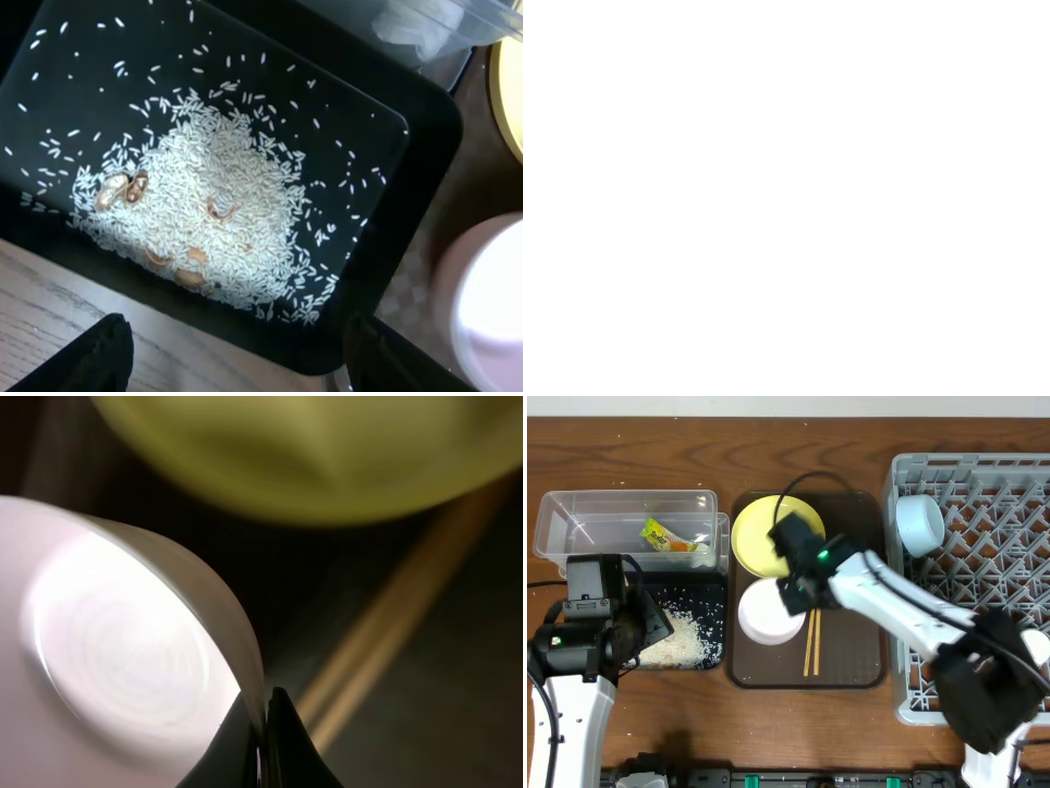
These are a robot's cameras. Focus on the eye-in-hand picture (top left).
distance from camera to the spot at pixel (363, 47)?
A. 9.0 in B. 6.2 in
A
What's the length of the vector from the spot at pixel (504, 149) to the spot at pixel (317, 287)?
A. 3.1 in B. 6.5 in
B
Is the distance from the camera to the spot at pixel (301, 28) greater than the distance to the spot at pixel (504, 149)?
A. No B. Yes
A
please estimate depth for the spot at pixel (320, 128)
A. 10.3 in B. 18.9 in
A
